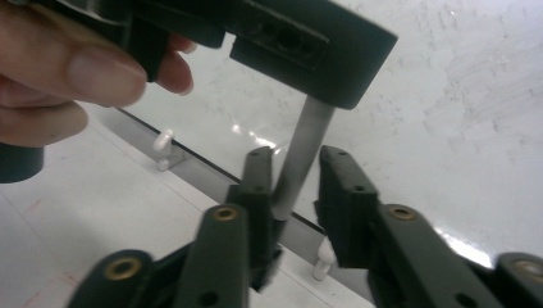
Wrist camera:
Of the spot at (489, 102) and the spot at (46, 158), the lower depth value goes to the spot at (489, 102).
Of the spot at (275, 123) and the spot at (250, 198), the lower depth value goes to the spot at (250, 198).
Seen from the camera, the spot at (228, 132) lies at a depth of 241 mm.
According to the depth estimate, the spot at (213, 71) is 266 mm from the camera.
